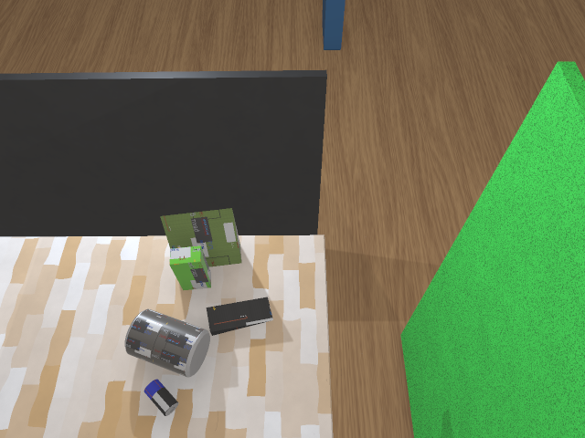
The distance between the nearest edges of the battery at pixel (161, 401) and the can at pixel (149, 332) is 0.8 inches.
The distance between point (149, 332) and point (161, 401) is 4.0 inches.
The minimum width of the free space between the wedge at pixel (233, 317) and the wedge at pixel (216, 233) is 3.0 inches.
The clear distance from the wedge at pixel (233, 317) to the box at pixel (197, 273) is 1.6 inches.
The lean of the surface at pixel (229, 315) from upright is 80 degrees.
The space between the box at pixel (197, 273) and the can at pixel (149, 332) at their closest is 2.4 inches.
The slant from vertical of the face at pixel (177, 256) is 90 degrees.
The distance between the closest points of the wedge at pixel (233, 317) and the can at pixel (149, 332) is 0.3 inches.
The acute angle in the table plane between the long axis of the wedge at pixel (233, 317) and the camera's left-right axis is 15 degrees.
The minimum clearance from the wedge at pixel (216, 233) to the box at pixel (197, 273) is 0.4 inches.
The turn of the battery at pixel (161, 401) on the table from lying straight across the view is 43 degrees.
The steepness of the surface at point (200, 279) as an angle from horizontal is 90 degrees.
